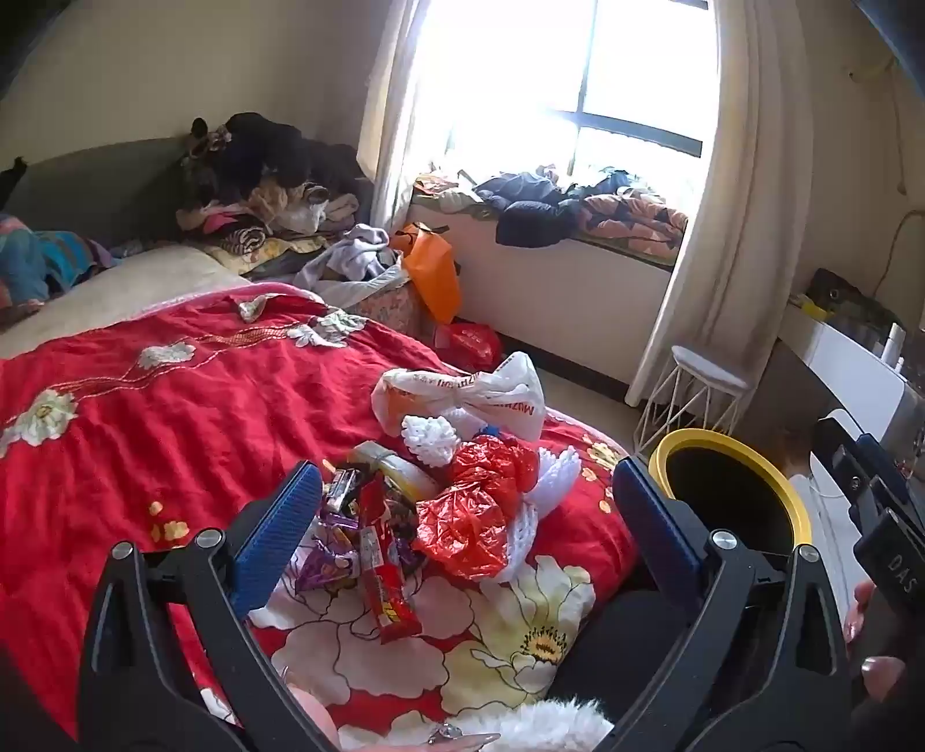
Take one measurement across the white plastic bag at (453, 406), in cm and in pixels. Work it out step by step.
Real size ≈ 16.2 cm
Endpoints: (375, 417), (543, 394)
Size in pixels = √((543 − 375)² + (417 − 394)²) = 170 px
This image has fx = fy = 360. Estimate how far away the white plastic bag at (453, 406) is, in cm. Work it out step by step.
Depth = focal length × real size / size in pixels = 360 × 16.2 / 170 = 34.3 cm
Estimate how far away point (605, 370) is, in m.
1.559
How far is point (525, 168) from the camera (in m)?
1.758
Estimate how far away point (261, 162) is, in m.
1.257
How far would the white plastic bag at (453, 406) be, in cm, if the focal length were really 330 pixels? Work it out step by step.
Depth = focal length × real size / size in pixels = 330 × 16.2 / 170 = 31.4 cm
